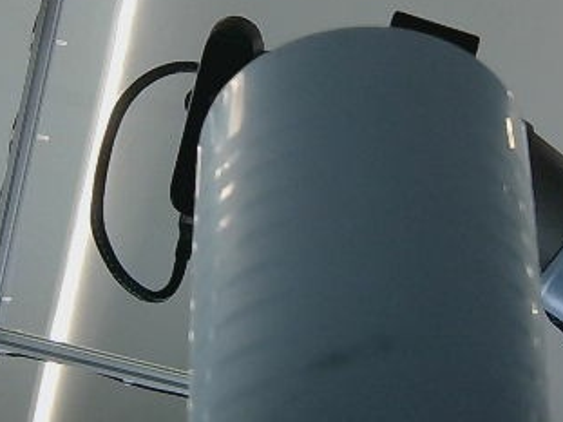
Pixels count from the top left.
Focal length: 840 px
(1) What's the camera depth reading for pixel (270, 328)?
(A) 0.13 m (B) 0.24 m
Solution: A
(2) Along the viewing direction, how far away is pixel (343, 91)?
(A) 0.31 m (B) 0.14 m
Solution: B
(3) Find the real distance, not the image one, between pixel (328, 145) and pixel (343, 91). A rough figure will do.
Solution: 0.01 m.
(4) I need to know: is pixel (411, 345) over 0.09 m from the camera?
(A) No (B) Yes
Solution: B
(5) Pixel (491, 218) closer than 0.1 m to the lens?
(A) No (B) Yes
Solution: A
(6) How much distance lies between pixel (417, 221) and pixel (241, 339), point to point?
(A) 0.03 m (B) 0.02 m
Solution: A
